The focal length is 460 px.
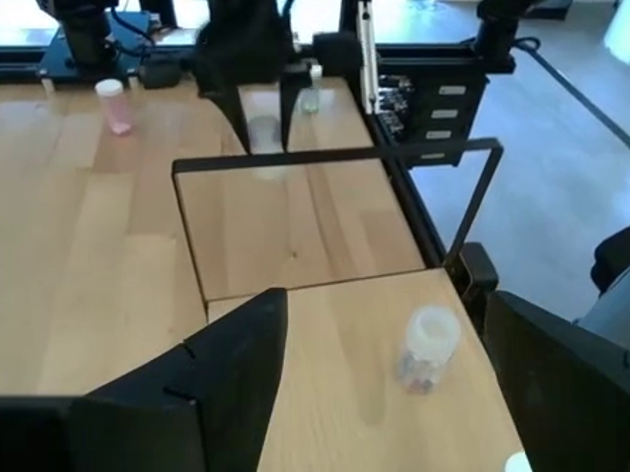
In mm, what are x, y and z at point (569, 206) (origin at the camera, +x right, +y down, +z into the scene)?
(957, -112, 1654)

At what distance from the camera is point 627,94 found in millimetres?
2254

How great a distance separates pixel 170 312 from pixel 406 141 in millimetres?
536

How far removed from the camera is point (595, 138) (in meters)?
1.98

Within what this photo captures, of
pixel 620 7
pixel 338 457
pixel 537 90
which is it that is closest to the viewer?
pixel 338 457

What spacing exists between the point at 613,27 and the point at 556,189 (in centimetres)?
155.8

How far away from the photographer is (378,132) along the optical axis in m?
0.61

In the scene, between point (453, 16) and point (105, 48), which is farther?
point (453, 16)

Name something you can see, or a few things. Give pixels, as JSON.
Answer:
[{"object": "small clear bottle", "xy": [429, 346]}]

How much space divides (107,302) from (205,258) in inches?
3.60

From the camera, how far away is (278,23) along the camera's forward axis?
35.0 centimetres

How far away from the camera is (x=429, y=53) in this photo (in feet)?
2.42

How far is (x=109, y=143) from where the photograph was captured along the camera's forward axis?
56.5cm

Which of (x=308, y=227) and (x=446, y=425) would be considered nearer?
(x=446, y=425)

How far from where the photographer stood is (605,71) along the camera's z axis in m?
2.43

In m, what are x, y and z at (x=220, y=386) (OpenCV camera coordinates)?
(-0.013, 0.021, 0.065)

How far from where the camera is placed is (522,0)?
0.65 meters

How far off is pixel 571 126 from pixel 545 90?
1.135 ft
